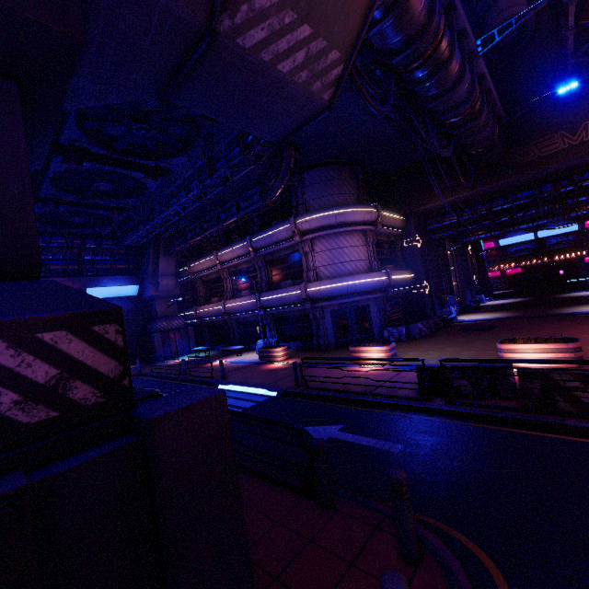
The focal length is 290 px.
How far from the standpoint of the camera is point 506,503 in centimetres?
463

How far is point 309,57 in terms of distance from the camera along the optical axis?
5.28m

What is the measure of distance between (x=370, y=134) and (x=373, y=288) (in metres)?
9.35

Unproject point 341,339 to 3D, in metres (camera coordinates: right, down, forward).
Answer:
(3.29, 3.10, 20.45)

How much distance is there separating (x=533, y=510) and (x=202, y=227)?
23.7 metres

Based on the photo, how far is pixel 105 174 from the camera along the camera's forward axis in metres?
16.0

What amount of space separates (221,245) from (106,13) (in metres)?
24.0

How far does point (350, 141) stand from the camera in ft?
58.9

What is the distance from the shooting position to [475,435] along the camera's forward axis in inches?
265

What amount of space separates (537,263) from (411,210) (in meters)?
51.3

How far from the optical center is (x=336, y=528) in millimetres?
4426

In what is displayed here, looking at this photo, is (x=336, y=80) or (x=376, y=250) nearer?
(x=336, y=80)

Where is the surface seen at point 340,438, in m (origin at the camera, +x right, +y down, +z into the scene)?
(1.20, 3.73, 7.62)

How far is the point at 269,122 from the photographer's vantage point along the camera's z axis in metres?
6.41

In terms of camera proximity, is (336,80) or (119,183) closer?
(336,80)

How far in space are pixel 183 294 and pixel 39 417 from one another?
3354 centimetres

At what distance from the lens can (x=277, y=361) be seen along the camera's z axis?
61.2 feet

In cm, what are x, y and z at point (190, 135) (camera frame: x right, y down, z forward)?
(-491, -746, 1384)

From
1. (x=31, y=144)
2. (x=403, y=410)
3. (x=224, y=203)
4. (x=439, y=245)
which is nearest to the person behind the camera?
(x=31, y=144)

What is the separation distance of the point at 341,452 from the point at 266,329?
58.2 ft

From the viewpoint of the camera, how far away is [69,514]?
80.4 inches

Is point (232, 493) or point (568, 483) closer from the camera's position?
point (232, 493)

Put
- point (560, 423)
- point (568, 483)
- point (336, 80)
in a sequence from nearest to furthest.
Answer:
point (568, 483) → point (336, 80) → point (560, 423)
